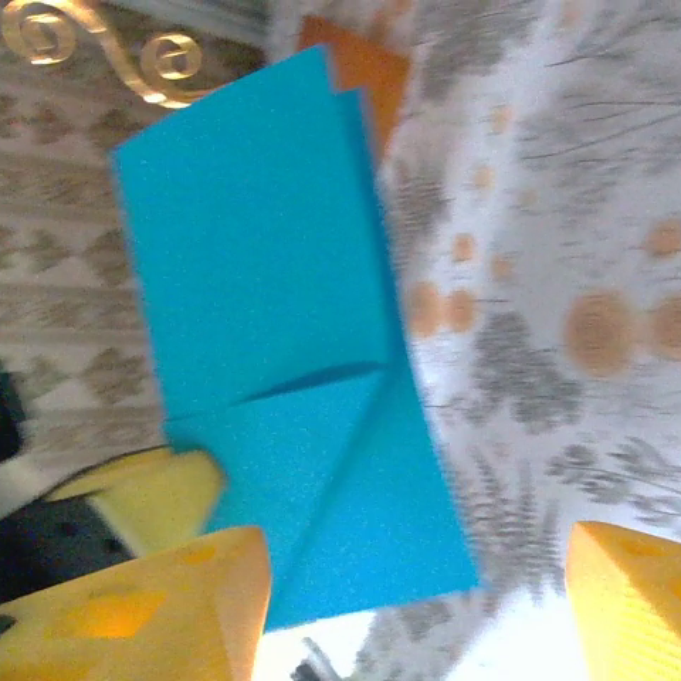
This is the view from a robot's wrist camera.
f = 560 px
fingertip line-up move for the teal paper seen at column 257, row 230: 51 millimetres to the left / 27 millimetres up
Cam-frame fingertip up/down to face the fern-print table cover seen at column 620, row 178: Up
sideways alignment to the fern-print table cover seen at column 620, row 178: 96 millimetres to the right
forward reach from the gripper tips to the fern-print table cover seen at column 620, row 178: 190 millimetres
